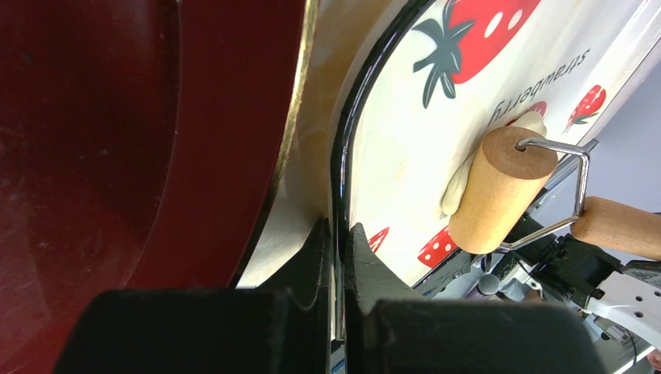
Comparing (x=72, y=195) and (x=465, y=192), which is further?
(x=465, y=192)

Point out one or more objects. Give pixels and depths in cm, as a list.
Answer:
- dough (460,183): 22.2 cm
- roller (499,191): 20.0 cm

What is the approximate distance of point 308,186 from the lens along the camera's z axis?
12.0cm

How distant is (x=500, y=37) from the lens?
13.8cm

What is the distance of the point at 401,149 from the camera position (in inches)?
5.72

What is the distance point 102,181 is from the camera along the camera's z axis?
0.071 m

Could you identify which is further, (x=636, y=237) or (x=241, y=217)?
(x=636, y=237)

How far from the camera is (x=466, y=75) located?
14.0 centimetres

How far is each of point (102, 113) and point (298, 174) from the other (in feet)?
0.194

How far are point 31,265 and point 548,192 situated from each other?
30.79 inches

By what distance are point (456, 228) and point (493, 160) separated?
8.4cm

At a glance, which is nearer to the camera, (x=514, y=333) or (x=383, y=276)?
(x=514, y=333)

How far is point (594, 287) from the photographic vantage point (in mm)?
443

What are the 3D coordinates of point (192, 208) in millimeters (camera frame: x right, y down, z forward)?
(-33, 5, 77)

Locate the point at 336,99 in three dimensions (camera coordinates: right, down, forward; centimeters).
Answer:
(0.0, -2.6, 10.0)

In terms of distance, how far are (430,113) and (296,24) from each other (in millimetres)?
102

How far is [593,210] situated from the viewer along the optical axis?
20.6 centimetres

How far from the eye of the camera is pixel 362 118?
113 mm
